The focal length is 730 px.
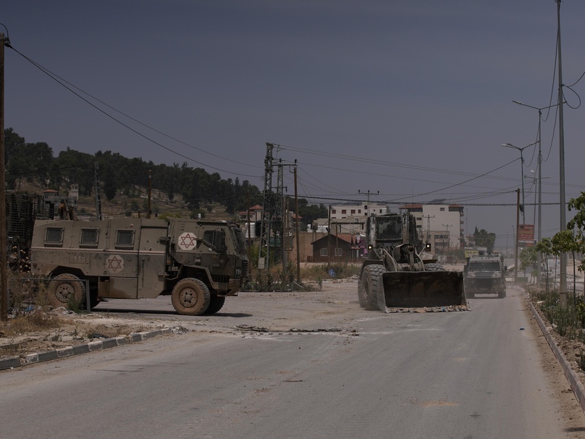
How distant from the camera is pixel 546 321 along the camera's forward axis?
21454 mm

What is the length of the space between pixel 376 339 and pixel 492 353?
10.7 ft

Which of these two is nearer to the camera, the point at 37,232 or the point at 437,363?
the point at 437,363

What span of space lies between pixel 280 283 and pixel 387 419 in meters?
34.5

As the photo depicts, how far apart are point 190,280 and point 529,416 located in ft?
50.9

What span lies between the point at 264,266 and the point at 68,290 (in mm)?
29516

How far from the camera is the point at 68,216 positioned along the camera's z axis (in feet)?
84.6

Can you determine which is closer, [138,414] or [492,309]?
[138,414]

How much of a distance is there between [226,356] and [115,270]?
10472mm

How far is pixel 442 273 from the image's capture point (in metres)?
26.3

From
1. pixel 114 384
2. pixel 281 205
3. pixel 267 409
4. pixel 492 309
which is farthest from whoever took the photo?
pixel 281 205

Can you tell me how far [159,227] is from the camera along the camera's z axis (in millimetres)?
23211

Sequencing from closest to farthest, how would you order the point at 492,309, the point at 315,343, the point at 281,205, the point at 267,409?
the point at 267,409
the point at 315,343
the point at 492,309
the point at 281,205

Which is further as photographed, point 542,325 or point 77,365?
point 542,325

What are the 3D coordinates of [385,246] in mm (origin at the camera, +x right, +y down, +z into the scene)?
(3739, 1075, 29337)

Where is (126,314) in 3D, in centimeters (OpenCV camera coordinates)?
(-517, 296, 2265)

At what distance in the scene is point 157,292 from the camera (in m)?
22.8

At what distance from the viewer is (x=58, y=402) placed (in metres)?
8.87

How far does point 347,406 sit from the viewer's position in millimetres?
8772

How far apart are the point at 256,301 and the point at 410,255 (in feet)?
26.8

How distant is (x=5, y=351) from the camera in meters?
12.8

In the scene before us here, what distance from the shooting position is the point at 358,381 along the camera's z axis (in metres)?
10.8

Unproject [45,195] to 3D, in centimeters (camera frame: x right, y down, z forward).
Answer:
(-939, -91, 2767)
